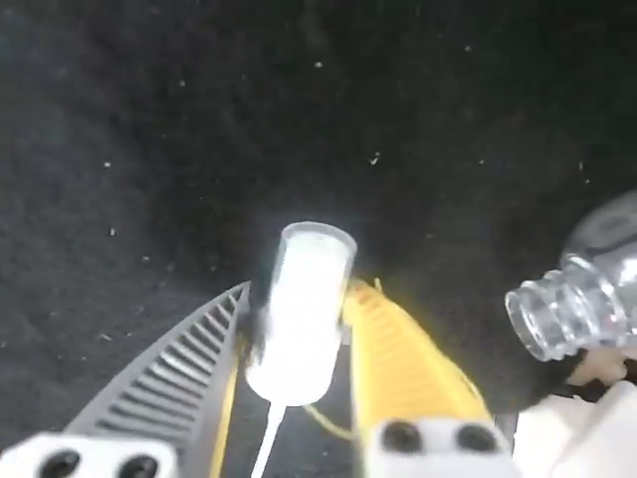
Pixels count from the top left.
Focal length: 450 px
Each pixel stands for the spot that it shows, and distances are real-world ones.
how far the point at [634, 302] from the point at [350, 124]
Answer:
It's about 8.1 centimetres.
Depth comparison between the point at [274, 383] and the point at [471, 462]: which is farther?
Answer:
The point at [274, 383] lies farther out.
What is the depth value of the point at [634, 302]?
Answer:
Depth: 10.7 centimetres.
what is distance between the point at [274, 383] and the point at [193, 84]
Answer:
It comes to 8.3 centimetres.
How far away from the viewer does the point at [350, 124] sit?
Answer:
Its depth is about 11.9 centimetres.
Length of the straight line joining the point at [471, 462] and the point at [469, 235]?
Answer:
Around 7.2 centimetres.
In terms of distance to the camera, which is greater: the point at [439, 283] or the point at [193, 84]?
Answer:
Probably the point at [439, 283].
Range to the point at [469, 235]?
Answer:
13.2 centimetres from the camera.
